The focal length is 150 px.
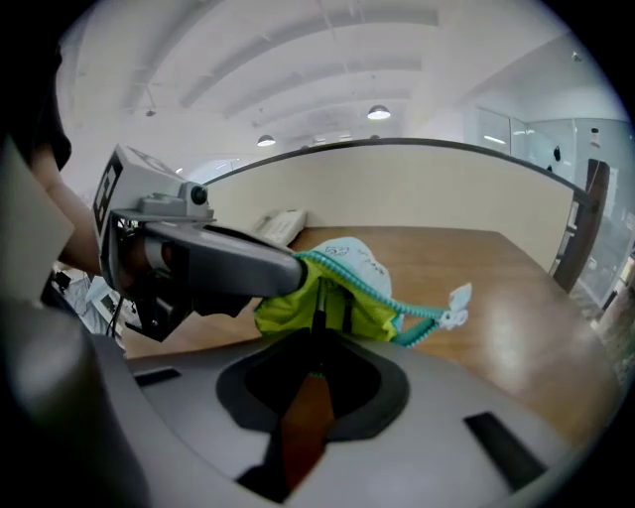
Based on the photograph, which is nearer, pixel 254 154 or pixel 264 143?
pixel 264 143

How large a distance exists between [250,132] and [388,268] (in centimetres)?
582.2

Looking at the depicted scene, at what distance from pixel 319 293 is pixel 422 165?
1.598 ft

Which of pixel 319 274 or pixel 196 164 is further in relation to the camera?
pixel 196 164

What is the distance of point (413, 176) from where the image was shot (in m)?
0.374

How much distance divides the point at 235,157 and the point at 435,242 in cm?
568.6

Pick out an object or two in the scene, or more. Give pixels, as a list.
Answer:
- pen (318, 311)

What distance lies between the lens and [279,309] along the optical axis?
9.8 cm

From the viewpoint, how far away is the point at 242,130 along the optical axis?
12.088ft

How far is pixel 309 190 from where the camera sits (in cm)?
48.9

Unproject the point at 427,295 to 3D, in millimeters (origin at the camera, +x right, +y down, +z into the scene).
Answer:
(169, 63, 201)

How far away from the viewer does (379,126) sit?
335.9 cm

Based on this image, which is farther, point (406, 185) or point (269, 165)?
point (269, 165)

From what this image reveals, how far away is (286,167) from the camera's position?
470 millimetres

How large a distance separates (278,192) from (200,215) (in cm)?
45.9

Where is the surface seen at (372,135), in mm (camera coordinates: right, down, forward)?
(1555, -3503, 3560)

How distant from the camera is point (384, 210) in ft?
1.480

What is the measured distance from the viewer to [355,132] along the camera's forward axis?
11.948 feet
